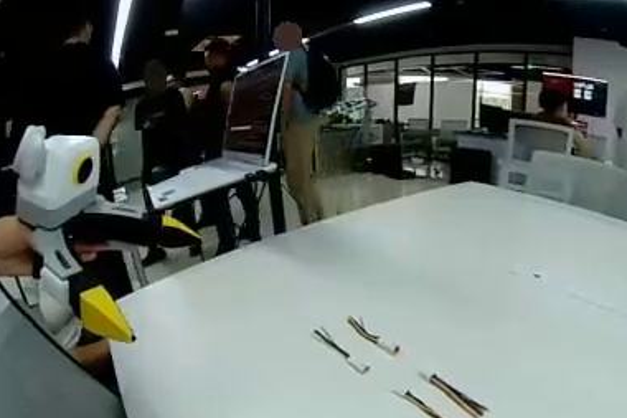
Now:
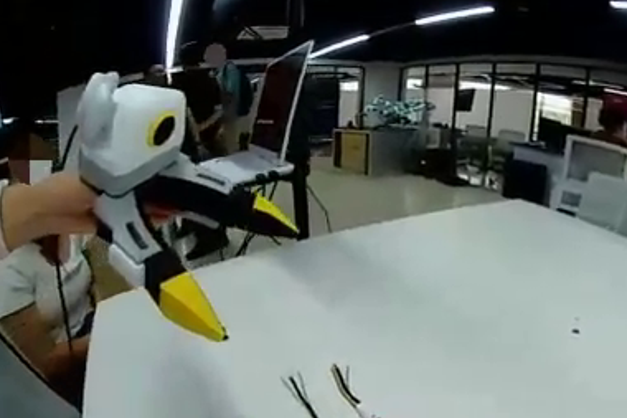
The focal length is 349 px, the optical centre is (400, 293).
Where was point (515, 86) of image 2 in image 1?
[454, 76]
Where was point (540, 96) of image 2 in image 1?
[479, 84]
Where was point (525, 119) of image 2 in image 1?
[466, 108]
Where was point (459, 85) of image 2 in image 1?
[399, 80]
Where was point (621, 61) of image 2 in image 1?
[558, 44]
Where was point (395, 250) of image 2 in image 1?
[371, 231]
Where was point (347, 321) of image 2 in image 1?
[348, 286]
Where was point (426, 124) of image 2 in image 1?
[368, 121]
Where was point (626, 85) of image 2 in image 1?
[564, 66]
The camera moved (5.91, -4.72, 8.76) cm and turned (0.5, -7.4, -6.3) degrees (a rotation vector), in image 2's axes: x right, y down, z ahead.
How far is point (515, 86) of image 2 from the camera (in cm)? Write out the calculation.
In image 1: (454, 76)
Lens distortion: too large to triangulate
Estimated depth ~ 471.3 cm
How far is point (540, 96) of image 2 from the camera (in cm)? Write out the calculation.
In image 1: (479, 84)
Lens distortion: too large to triangulate
Estimated depth ~ 450.5 cm
